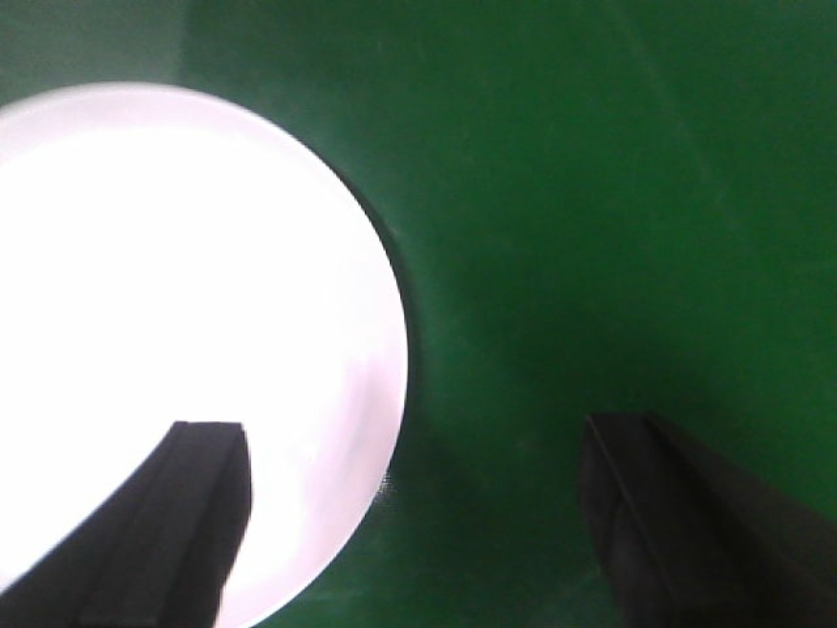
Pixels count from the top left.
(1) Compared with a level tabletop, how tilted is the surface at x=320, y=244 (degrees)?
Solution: 12°
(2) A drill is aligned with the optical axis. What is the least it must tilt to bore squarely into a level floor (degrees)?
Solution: 1°
